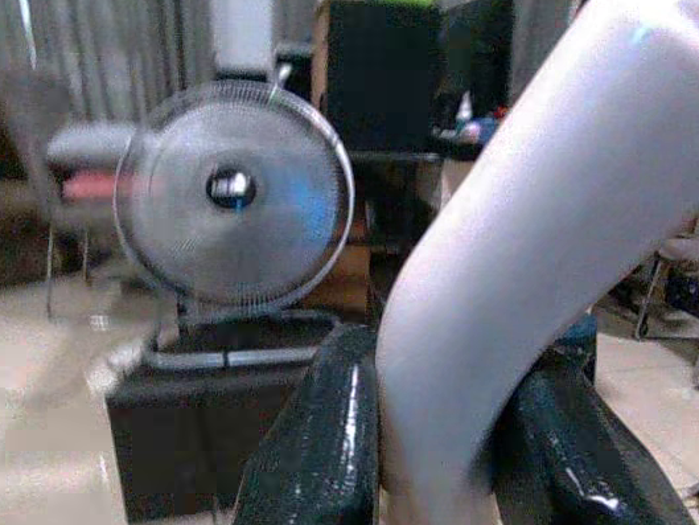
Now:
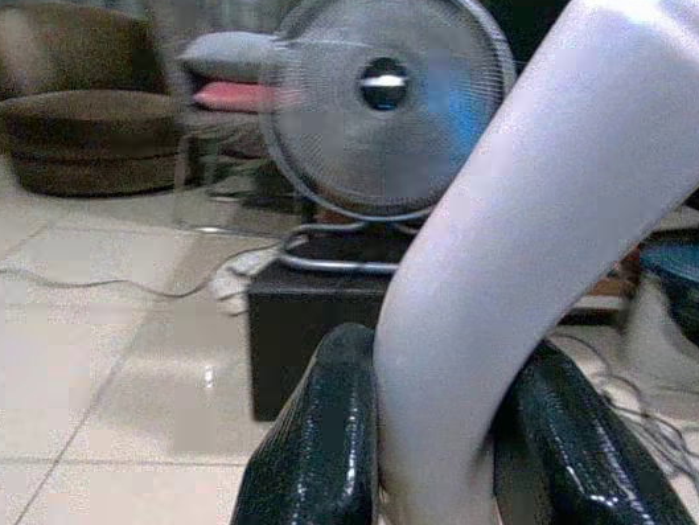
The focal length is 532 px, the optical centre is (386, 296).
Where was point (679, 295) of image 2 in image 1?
hidden
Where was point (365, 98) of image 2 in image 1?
[215, 199]
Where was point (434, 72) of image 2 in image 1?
[280, 172]
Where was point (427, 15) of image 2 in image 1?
[269, 120]
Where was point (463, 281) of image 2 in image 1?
moved
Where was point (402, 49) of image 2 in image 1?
[249, 153]
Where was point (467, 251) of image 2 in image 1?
moved
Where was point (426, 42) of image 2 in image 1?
[270, 145]
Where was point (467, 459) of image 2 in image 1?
moved
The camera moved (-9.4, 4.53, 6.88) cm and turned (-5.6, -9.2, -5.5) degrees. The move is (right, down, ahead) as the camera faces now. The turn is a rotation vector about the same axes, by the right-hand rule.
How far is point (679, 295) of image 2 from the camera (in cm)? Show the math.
In image 1: hidden, so can't triangulate
Depth by eye ~ 111.4 cm
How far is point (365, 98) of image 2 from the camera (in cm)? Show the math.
In image 1: (215, 199)
Lens distortion: small
Corrected for the turn = (215, 199) rotated by (5.6, 9.2, 5.5) degrees = (315, 137)
Parallax in x = 315 - 365 = -50 px
Pixels from centre = 315 - 386 = -71 px
Depth = (focal length * move right - pixels from centre * move ahead) / parallax = (532 * (-9.4) - (-71) * 6.88) / (-50) = (-5000.8 - (-488.48)) / (-50) = -4512.32 / (-50) = 90.2 cm
